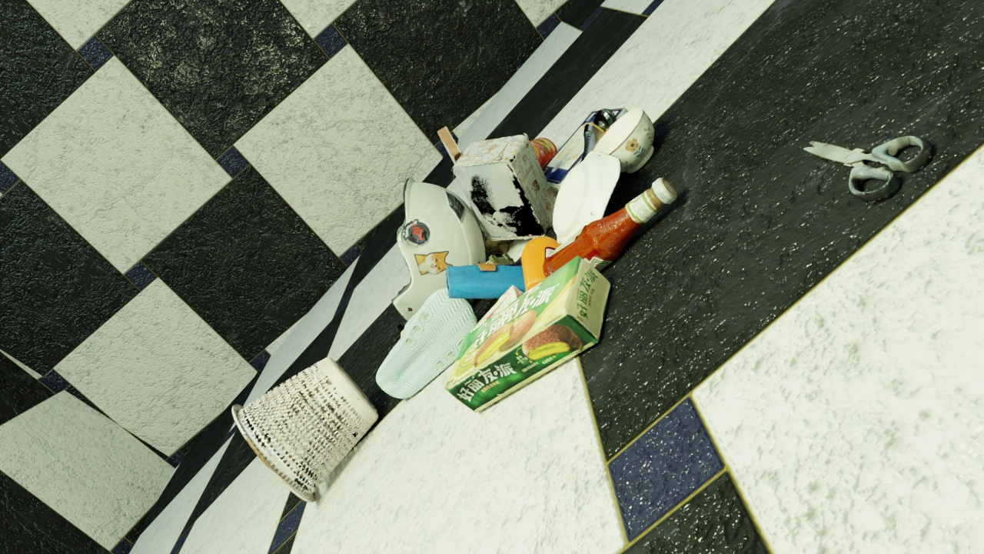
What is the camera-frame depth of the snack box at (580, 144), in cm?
131.6
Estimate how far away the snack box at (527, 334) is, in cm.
92.4
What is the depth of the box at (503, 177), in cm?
130.2
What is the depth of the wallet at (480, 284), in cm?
112.8
